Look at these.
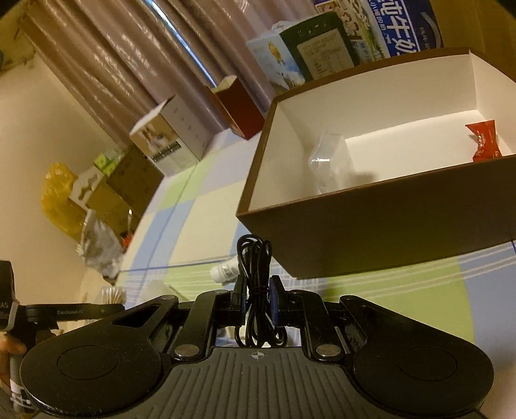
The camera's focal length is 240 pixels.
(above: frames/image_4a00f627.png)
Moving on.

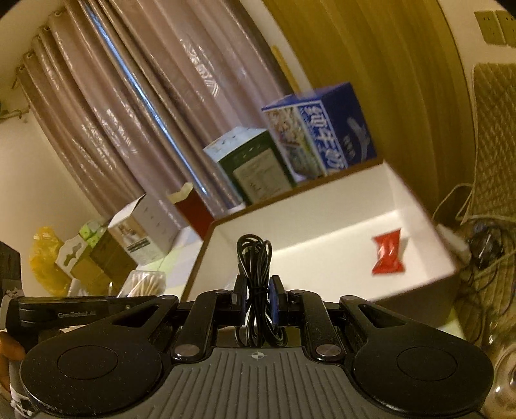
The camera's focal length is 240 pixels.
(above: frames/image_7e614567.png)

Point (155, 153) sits 147.5 centimeters from the camera.
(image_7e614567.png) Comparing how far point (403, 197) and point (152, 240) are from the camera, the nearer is point (403, 197).
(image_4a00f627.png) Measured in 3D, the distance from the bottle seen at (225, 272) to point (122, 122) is 185.8 centimeters.
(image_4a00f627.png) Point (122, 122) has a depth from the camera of 159.8 centimeters.
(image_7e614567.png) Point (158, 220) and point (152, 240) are 8.7 centimeters apart.
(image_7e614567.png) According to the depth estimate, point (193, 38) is 105.6 centimeters from the camera.
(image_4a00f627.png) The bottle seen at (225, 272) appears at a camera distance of 31.3 centimeters.
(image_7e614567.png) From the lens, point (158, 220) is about 75.7 centimeters away.
